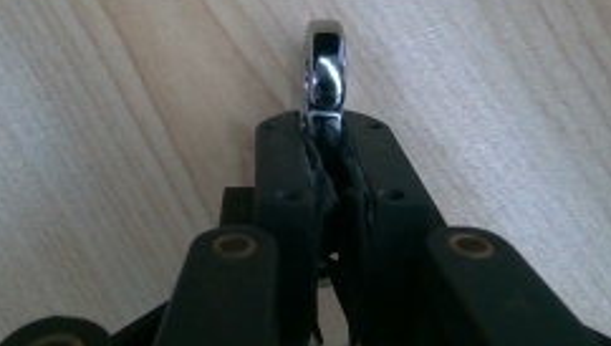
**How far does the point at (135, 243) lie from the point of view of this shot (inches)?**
Around 4.4 inches

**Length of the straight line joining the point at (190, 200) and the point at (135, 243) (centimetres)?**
Around 1.4 centimetres

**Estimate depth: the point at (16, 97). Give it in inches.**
Around 4.2 inches

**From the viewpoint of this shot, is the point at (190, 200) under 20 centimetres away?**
Yes

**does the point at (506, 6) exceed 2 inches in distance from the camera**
Yes

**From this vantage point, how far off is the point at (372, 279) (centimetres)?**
Around 8.0 centimetres

